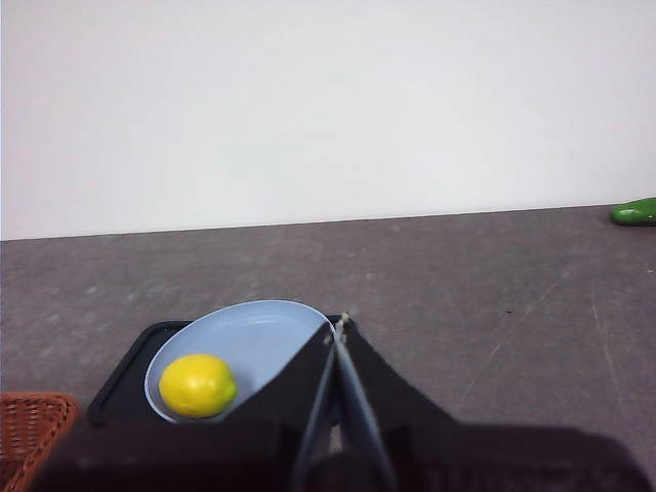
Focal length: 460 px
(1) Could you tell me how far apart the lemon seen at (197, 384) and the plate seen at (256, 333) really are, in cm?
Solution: 13.3 centimeters
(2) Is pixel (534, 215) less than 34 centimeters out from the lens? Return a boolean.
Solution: False
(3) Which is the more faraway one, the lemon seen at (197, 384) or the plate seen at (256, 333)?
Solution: The plate
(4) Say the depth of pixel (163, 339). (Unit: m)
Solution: 0.565 meters
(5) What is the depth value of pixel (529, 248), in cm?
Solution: 66.8 centimeters
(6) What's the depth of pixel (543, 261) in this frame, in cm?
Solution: 63.3 centimeters
